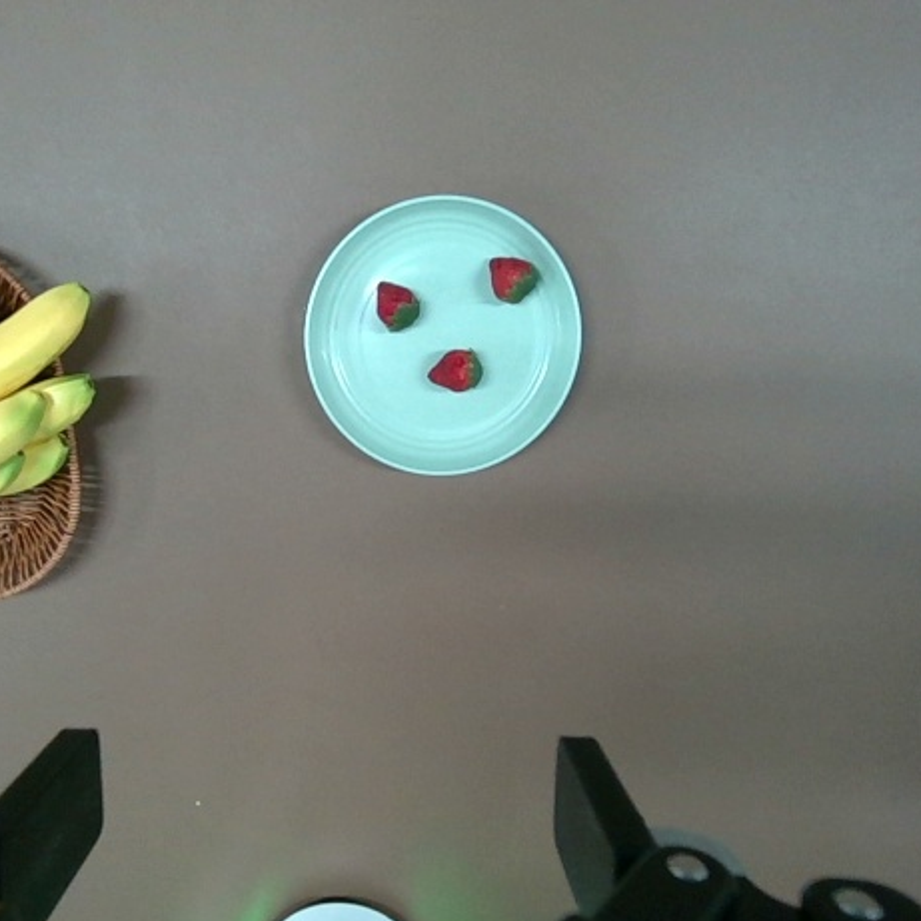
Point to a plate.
(x=370, y=400)
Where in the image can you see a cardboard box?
I don't see any cardboard box in this image.
